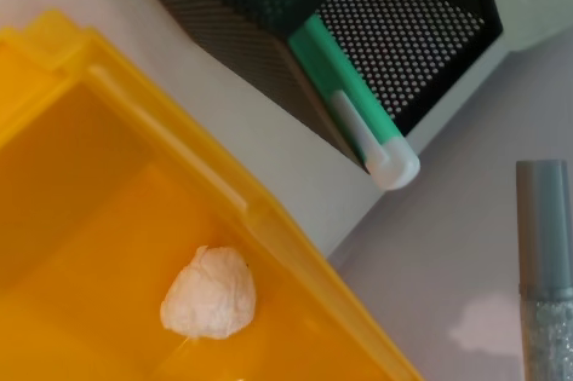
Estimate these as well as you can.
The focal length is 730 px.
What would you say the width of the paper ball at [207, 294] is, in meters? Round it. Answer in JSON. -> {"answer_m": 0.04}
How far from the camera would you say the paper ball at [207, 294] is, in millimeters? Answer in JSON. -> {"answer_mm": 331}
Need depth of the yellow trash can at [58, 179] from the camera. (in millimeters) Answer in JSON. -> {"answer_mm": 288}
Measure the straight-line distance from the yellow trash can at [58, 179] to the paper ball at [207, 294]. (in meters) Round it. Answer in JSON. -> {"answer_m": 0.09}
